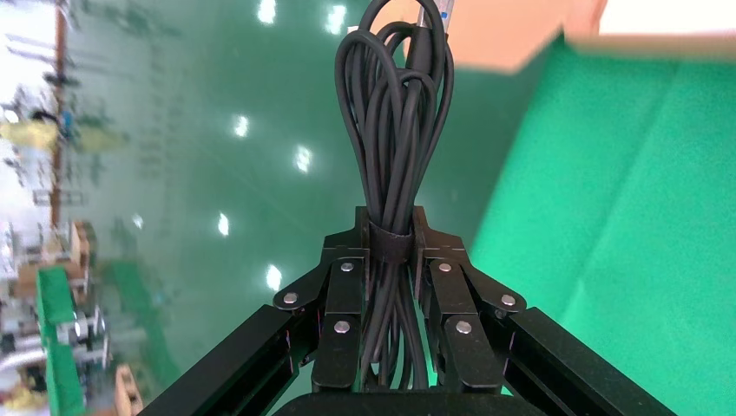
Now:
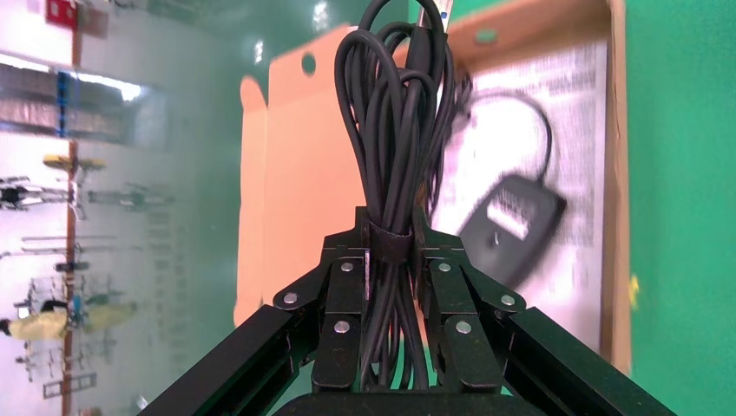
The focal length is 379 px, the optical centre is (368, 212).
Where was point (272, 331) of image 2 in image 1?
on the gripper
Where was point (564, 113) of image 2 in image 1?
out of view
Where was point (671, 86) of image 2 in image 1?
out of view
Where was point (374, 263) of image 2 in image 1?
moved
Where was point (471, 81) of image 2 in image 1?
out of view
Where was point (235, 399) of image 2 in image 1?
on the gripper
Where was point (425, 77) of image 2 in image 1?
moved
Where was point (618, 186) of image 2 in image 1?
out of view
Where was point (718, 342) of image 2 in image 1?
out of view
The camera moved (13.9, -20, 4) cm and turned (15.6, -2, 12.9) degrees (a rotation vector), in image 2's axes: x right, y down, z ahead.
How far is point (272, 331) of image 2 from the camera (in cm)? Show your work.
Match in image 1: it moves with the camera, so can't triangulate
Depth by eye ~ 9.6 cm
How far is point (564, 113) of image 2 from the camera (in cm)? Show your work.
Match in image 1: out of view, so can't triangulate
Depth by eye ~ 25.1 cm
